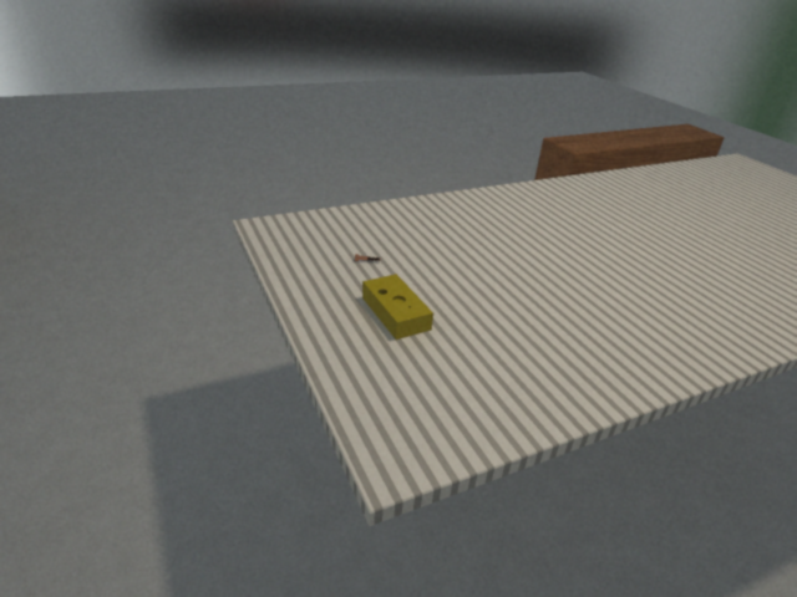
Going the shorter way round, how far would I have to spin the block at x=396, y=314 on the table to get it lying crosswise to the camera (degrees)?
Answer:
62
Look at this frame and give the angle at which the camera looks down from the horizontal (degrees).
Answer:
34
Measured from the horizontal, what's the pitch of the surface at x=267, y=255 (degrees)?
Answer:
0
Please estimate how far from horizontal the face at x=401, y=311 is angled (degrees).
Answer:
0
